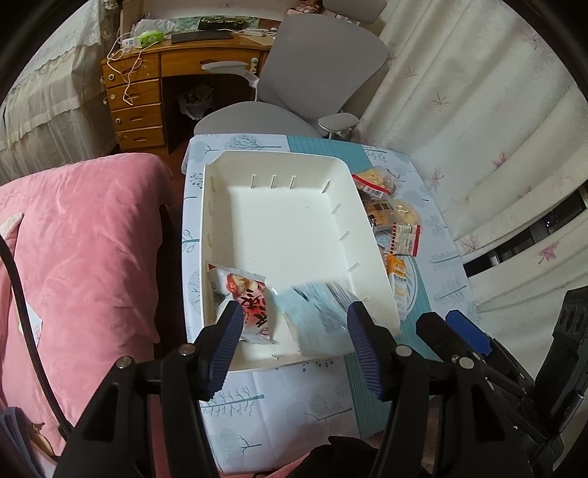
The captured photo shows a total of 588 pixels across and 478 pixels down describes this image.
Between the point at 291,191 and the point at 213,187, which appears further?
the point at 291,191

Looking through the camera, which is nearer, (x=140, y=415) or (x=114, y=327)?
(x=140, y=415)

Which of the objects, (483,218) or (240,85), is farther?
(240,85)

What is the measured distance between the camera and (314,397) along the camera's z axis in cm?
28.4

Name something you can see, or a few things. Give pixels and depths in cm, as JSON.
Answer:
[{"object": "white tray", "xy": [371, 265], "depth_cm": 33.1}, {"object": "red packet", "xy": [250, 302], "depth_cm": 27.8}]

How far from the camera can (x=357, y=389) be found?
11.90 inches

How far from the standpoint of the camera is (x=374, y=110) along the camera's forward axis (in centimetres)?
66.1

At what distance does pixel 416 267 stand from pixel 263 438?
0.443 meters

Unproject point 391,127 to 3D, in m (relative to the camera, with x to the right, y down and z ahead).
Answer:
(0.314, -0.386, 0.595)

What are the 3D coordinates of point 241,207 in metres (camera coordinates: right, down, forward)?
(-0.092, -0.074, 0.395)

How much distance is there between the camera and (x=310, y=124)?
2.967 feet

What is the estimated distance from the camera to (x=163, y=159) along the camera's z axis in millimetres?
1164

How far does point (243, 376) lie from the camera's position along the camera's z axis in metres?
0.276

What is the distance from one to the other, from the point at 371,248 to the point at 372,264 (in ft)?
0.085

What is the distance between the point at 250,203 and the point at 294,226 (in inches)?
3.55

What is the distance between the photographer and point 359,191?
1.396 ft

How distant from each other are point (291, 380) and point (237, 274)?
17.2 cm

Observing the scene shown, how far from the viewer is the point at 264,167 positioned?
38.1cm
